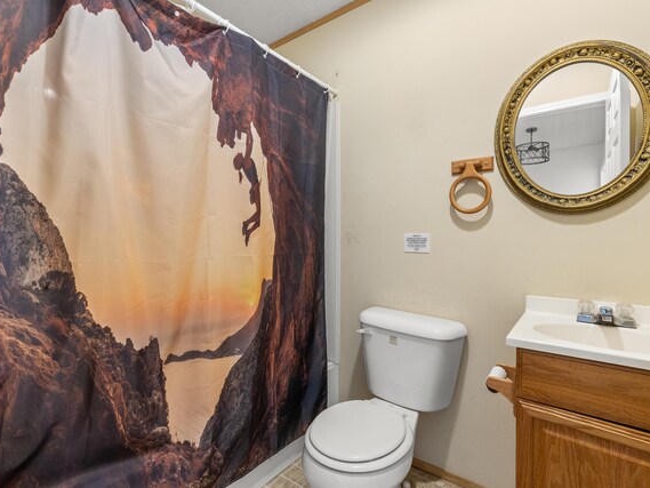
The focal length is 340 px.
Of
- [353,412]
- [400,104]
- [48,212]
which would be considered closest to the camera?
[48,212]

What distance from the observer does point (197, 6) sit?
1.25 meters

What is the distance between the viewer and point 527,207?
135 centimetres

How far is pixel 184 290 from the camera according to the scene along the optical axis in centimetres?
124

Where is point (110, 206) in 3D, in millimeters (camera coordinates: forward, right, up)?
(1055, -651, 114)

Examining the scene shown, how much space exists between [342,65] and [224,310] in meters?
1.42

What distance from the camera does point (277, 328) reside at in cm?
155

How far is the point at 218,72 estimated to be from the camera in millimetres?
1312

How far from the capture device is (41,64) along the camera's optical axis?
93 cm

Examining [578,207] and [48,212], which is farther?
[578,207]

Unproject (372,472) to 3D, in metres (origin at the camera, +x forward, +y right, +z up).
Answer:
(1.11, 0.16, -0.74)

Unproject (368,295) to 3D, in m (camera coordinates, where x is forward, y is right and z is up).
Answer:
(1.79, 0.23, -0.27)

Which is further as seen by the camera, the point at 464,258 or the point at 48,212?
the point at 464,258

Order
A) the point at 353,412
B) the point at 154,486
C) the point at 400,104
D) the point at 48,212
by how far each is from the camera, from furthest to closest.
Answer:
the point at 400,104
the point at 353,412
the point at 154,486
the point at 48,212

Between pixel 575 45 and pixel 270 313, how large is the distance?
5.15 feet

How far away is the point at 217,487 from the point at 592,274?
161cm

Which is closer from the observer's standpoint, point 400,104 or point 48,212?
point 48,212

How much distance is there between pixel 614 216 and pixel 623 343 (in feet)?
1.43

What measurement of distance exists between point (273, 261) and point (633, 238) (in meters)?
1.35

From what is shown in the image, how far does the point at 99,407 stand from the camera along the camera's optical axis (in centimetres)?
104

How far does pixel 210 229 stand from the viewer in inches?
51.3

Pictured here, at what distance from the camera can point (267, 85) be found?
1511 mm

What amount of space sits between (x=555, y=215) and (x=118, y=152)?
1546 millimetres
